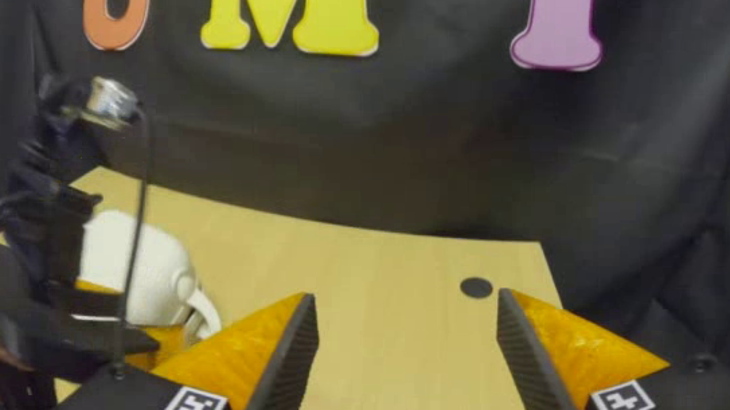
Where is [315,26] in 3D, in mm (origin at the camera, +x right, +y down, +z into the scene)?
(-87, -336, 679)

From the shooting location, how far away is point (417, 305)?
2.242ft

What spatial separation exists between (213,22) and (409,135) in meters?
0.443

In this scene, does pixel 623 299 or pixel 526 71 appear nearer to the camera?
pixel 526 71

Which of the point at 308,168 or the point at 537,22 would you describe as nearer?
the point at 537,22

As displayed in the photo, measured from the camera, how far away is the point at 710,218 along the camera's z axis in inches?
28.07

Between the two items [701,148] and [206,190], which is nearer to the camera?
[701,148]

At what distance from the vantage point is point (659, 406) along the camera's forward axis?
0.224ft

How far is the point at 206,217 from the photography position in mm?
909

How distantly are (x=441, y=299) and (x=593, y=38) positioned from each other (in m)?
0.541

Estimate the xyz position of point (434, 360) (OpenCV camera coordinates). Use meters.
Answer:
(0.093, 0.250, 0.578)

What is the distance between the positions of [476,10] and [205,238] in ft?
2.241

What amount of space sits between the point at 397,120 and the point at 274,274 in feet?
1.205

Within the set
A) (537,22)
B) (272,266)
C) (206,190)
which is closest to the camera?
(537,22)

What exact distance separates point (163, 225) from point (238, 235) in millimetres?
176

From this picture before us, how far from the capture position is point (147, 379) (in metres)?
0.087

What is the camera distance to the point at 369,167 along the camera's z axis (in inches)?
31.50

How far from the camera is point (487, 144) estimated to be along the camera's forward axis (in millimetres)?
729

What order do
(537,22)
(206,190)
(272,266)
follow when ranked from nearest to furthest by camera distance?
1. (537,22)
2. (272,266)
3. (206,190)

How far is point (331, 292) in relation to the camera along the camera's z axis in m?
0.711

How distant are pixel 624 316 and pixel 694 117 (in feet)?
1.781

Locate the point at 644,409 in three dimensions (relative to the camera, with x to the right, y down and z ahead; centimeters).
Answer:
(5.6, 5.2, 6.9)

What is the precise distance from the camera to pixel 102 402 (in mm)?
76
